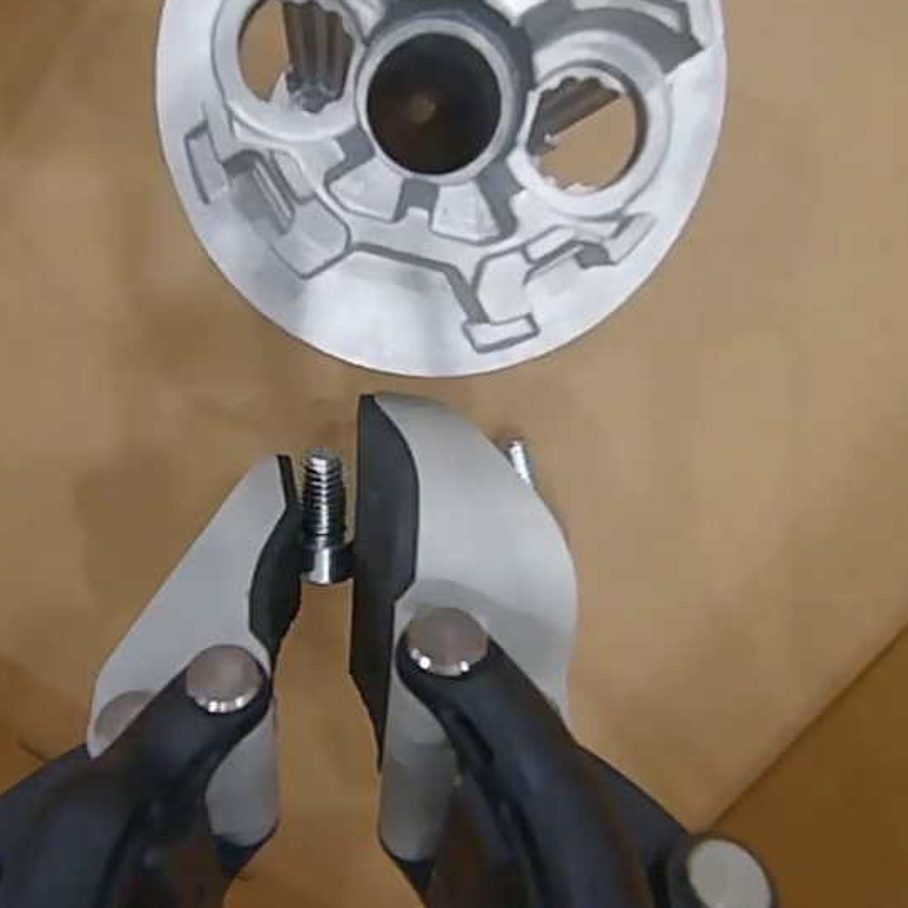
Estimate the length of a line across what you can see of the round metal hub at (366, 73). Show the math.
True size ≈ 5.8 cm
Endpoints: (158, 73), (724, 73)
Size in pixels = 724 - 158 = 566 px
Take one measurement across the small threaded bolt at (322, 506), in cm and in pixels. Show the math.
True size ≈ 2.1 cm
Endpoints: (319, 447), (327, 586)
Size in pixels = √((327 - 319)² + (586 - 447)²) = 139 px
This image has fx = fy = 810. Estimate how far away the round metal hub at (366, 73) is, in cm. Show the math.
Depth = focal length × true size / size in pixels = 810 × 5.8 / 566 = 8.3 cm
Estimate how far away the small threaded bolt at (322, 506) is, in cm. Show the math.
Depth = focal length × true size / size in pixels = 810 × 2.1 / 139 = 12.2 cm
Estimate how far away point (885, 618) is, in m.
0.159
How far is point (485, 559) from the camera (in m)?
0.097
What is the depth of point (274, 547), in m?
0.106
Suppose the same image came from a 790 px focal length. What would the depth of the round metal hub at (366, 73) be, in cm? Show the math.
Depth = focal length × true size / size in pixels = 790 × 5.8 / 566 = 8.1 cm
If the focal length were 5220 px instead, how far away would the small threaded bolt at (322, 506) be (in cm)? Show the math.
Depth = focal length × true size / size in pixels = 5220 × 2.1 / 139 = 78.9 cm
